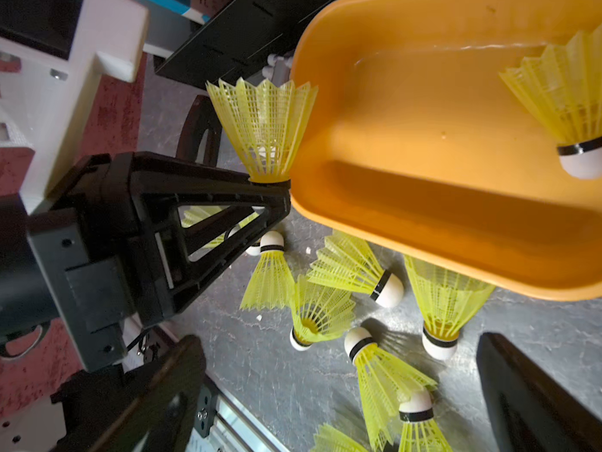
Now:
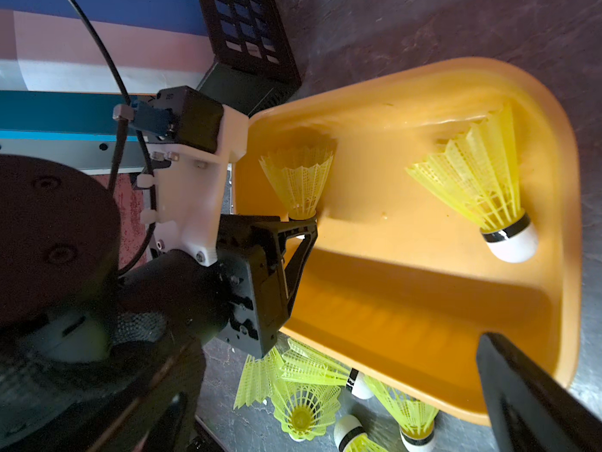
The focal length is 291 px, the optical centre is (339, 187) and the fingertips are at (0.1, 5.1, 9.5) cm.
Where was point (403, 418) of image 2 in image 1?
[436, 315]
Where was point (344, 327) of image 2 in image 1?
[391, 229]
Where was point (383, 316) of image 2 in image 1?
[425, 228]
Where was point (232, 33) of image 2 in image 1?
out of view
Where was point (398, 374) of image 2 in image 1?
[455, 258]
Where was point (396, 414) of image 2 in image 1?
[429, 311]
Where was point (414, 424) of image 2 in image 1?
[448, 321]
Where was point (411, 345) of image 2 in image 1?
[462, 247]
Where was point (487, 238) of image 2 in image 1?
[560, 151]
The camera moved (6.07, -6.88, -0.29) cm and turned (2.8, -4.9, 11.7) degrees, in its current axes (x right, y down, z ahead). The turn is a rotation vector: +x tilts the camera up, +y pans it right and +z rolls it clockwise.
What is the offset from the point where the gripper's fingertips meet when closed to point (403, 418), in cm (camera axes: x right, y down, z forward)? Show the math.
Same point in image 1: (436, 315)
Lens distortion: small
With the camera's turn undone = (436, 315) rotated by (-2.8, 4.9, -11.7) degrees = (494, 311)
Parallax in y = 311 − 418 = -107 px
Pixels from centre = 311 − 187 = 124 px
Depth = (focal length × move down − pixels from centre × move ahead) ÷ parallax = (291 × (-6.88) − 124 × (-0.29)) ÷ (-107) = (-2002.08 − (-35.96)) ÷ (-107) = -1966.12 ÷ (-107) = 18.4 cm
Right of the camera ≈ 4.1 cm
Down from the camera ≈ 13.7 cm
From the fingertips = (right, down, depth) − fingertips = (4.1, 13.7, 18.4) − (0.1, 5.1, 9.5) = (4.0, 8.6, 8.9) cm
Between the fingers? no
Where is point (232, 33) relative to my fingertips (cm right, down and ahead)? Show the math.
Same point in image 1: out of view, so can't triangulate
Estimated depth ≈ 25.4 cm
Right of the camera ≈ -9.4 cm
Down from the camera ≈ -12.6 cm
From the fingertips = (right, down, depth) − fingertips = (-9.4, -12.6, 25.4) − (0.1, 5.1, 9.5) = (-9.5, -17.7, 15.9) cm
Between the fingers? no
